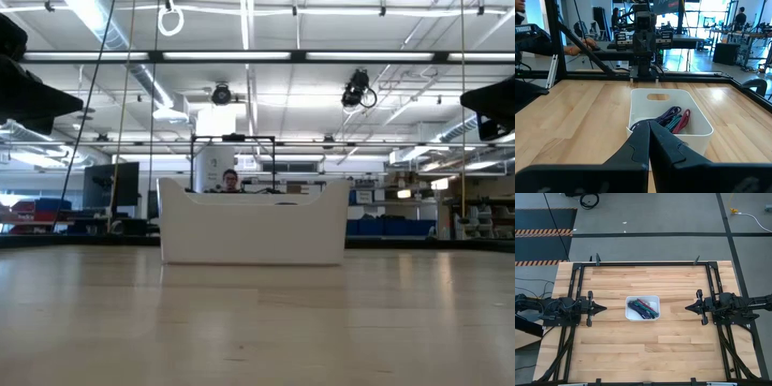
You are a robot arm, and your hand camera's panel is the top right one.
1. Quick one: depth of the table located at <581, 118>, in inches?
17.7 in
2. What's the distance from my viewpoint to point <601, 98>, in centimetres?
57.4 cm
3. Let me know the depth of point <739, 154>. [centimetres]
35.5 cm
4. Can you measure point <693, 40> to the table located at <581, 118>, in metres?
0.920 m
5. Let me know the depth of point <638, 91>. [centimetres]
43.9 cm
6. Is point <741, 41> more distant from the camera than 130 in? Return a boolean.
true
